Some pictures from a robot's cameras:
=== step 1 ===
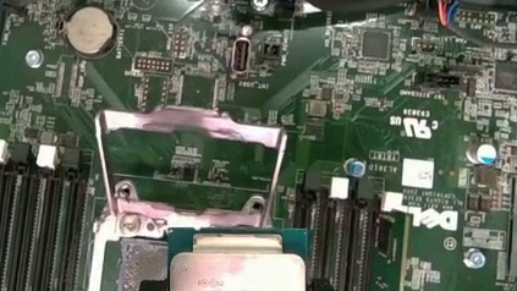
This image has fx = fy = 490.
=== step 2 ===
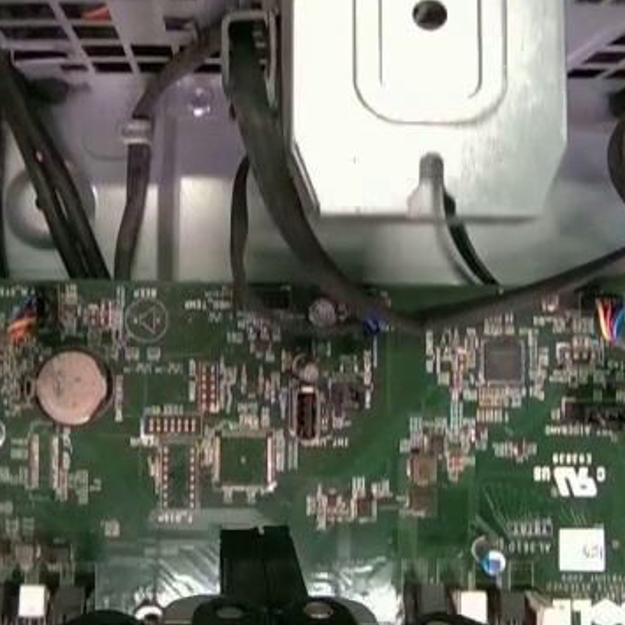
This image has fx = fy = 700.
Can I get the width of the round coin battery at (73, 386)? ~22 mm
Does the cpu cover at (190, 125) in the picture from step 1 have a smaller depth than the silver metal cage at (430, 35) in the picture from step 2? no
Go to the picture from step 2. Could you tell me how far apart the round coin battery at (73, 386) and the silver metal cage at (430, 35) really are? ~129 mm
